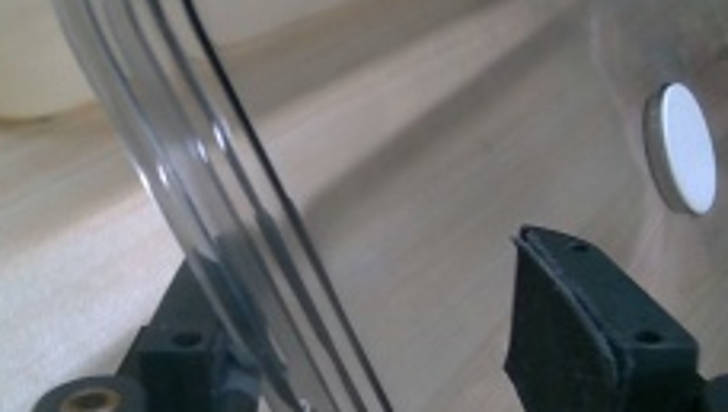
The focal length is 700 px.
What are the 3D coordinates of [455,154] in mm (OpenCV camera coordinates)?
(29, -16, 230)

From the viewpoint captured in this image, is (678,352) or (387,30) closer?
(678,352)

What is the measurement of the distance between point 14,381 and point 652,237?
21.1cm

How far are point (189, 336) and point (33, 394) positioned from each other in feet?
0.248

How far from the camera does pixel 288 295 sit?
8.1 centimetres

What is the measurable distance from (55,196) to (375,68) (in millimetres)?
112

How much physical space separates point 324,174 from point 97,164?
6.1 cm

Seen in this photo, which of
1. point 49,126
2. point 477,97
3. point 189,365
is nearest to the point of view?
point 189,365

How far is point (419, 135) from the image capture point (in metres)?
0.226

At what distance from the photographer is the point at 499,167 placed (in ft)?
0.774

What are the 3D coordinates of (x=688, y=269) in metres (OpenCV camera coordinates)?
(0.114, 0.023, 0.251)

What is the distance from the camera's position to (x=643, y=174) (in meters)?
0.272

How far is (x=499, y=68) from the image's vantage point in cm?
26.2

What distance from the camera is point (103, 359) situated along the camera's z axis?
14.3cm

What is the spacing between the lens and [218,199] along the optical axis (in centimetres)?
8.0

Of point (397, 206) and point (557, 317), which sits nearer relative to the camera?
point (557, 317)

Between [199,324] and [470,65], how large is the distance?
196 mm

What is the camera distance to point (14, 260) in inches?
5.78

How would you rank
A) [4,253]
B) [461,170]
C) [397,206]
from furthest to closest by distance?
[461,170] > [397,206] > [4,253]

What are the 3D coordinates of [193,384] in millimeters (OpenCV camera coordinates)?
(-18, 19, 73)

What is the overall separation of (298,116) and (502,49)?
0.102 m

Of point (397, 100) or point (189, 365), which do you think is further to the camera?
point (397, 100)

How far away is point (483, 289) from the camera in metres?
0.202
